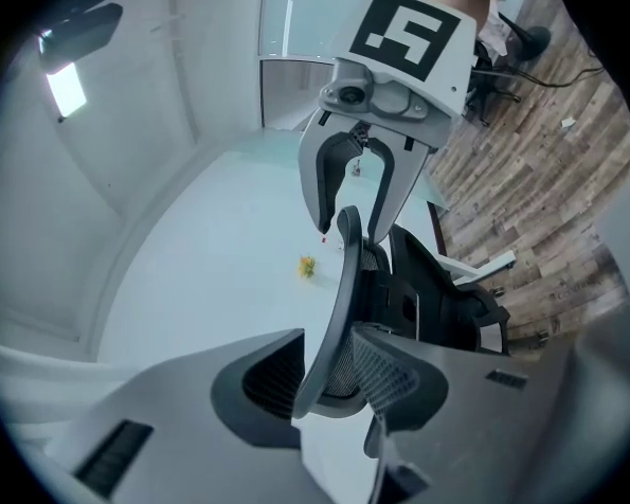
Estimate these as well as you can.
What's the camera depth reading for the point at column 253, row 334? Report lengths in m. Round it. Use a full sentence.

The picture puts the point at column 253, row 334 at a depth of 0.8 metres.

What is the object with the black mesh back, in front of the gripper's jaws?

an office chair

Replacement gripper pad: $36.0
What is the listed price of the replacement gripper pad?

$36.0

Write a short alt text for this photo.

A fisheye view from a gripper shows another gripper, a black mesh office chair and a white table.

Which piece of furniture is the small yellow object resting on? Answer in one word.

table

